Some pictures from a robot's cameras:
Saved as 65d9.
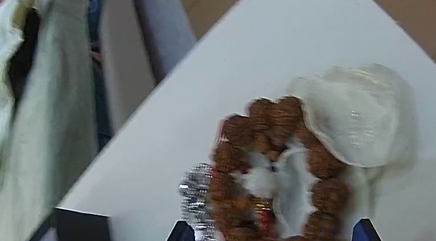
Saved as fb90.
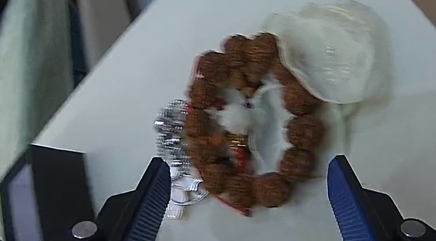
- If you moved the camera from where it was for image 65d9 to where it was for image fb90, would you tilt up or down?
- down
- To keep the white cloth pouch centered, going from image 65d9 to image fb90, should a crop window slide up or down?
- up
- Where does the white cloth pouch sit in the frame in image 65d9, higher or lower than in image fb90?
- lower
